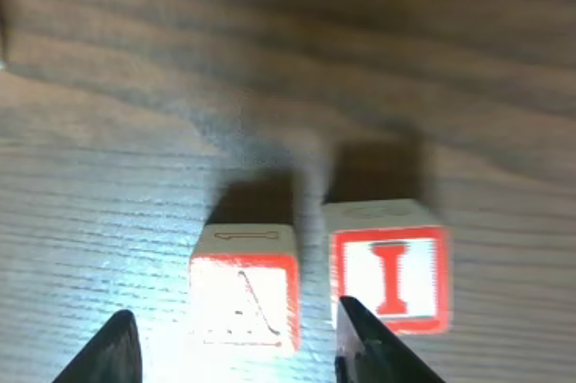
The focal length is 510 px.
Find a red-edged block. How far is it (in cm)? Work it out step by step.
Pixel: (390, 247)
Opposite edges: (331, 271), (450, 264)
Apparent size = √((450 - 331)² + (271 - 264)²) = 119 px
Physical size ≈ 3.1 cm
Depth = focal length × physical size / apparent size = 510 × 3.1 / 119 = 13.3 cm
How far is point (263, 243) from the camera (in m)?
0.148
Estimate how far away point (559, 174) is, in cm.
15.6
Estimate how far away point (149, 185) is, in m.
0.168
